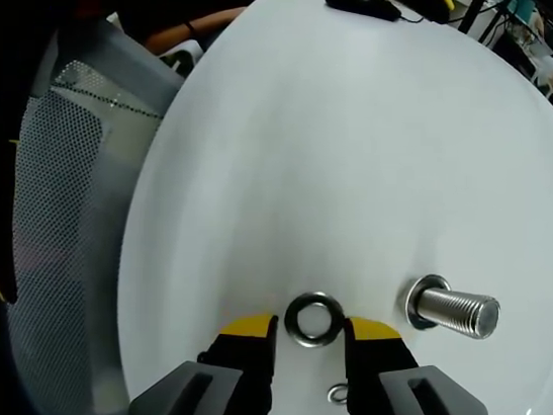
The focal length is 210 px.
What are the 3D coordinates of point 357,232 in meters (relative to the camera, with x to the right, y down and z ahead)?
(0.049, 0.015, 0.125)

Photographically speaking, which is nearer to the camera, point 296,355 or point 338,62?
point 296,355

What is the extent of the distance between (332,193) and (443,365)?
157 millimetres

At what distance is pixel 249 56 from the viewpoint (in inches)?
7.17

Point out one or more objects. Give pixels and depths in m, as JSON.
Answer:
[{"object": "large washer", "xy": [313, 319], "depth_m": 0.115}, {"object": "large bolt", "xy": [455, 313], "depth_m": 0.060}]

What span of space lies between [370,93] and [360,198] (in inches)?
3.82

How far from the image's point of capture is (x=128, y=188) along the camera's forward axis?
207mm

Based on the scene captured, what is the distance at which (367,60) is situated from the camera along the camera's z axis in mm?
163

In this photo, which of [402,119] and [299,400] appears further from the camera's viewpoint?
[402,119]

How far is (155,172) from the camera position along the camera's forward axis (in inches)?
6.27

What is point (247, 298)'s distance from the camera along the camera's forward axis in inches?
4.88

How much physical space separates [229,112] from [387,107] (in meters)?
0.128

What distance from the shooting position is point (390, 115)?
14.3 centimetres

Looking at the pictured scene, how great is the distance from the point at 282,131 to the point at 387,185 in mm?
83

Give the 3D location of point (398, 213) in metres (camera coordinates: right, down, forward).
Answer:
(0.079, 0.002, 0.124)

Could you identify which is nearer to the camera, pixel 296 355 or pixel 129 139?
pixel 296 355

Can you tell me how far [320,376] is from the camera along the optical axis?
0.104 m

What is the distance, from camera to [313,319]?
115 millimetres
